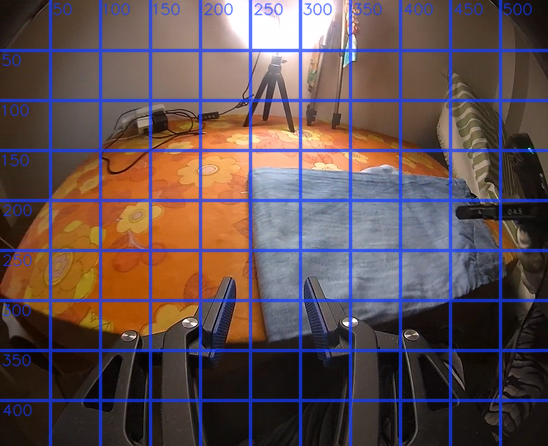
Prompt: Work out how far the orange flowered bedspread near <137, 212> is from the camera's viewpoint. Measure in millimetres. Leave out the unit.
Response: 227

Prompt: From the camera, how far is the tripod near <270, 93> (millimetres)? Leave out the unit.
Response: 454

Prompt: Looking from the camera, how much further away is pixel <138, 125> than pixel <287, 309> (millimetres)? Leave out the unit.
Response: 293

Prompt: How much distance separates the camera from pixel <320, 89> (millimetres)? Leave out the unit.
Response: 527

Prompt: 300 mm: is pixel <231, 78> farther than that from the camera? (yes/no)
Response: Yes

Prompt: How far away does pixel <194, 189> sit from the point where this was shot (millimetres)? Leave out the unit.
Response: 266

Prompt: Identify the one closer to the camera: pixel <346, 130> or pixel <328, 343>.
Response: pixel <328, 343>

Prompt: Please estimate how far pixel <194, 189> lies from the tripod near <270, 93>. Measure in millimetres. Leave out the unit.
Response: 359

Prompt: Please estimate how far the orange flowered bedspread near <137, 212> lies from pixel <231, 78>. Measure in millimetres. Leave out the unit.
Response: 501

